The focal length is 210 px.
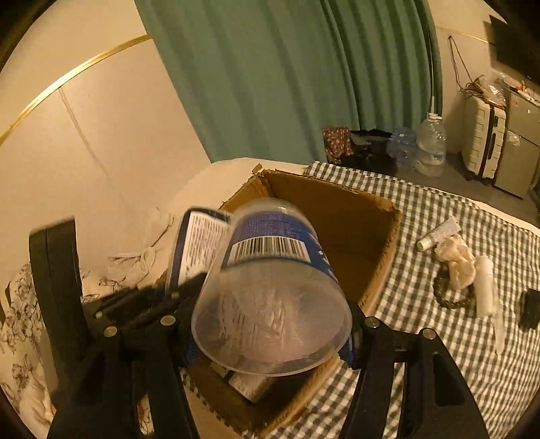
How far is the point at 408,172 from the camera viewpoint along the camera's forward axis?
3.986ft

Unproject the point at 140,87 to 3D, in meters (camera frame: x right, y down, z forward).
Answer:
(-0.374, -0.401, 0.412)

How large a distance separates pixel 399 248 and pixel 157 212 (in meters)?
0.598

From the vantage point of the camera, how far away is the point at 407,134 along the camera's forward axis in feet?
3.966

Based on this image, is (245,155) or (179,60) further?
(245,155)

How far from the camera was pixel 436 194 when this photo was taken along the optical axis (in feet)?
1.016

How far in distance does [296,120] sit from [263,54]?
44.5cm

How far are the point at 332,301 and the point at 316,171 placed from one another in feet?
1.423

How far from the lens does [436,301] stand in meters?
0.228

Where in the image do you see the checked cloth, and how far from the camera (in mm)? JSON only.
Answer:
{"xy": [438, 209], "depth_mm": 300}

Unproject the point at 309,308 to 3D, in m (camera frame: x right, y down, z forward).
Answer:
(0.016, 0.033, 0.078)

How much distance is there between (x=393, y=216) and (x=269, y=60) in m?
1.030

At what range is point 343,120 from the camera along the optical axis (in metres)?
1.644

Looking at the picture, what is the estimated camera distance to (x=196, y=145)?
0.642m

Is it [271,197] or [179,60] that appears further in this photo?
[179,60]

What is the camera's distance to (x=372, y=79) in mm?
1318

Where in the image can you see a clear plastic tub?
(270, 287)

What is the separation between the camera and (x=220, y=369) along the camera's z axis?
0.193 metres

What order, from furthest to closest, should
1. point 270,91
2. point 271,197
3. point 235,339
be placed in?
point 270,91, point 271,197, point 235,339
